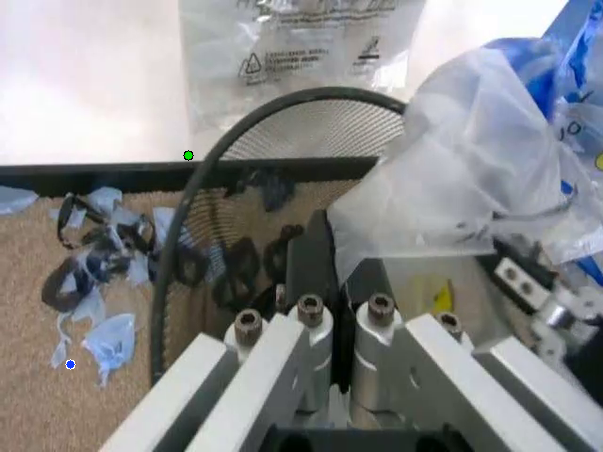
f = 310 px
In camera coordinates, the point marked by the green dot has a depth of 49.8 centimeters.
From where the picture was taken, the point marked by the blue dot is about 39.0 centimeters away.
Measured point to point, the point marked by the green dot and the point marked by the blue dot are 27.0 centimeters apart.
